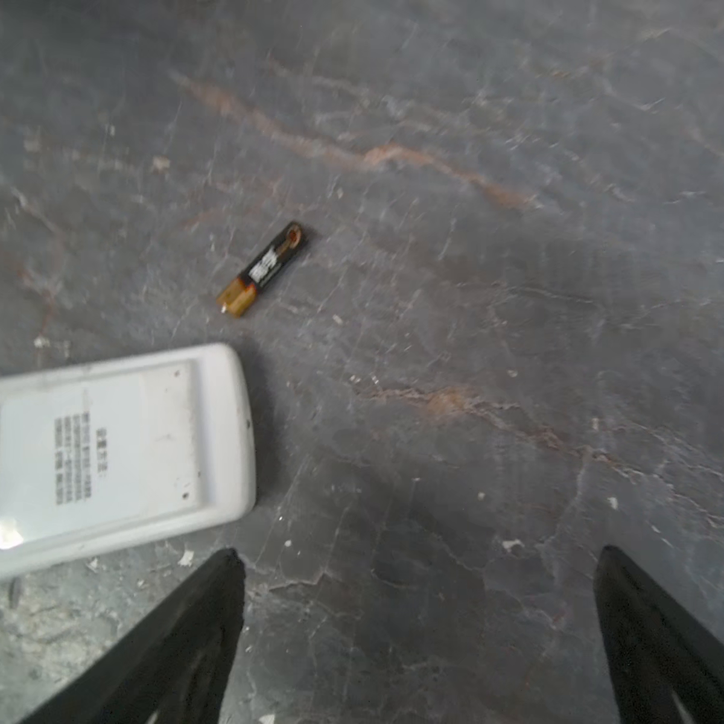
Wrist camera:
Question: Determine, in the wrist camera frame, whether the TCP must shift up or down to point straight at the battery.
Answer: up

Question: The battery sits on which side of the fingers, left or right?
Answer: left

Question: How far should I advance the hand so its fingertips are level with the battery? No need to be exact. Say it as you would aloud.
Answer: three inches

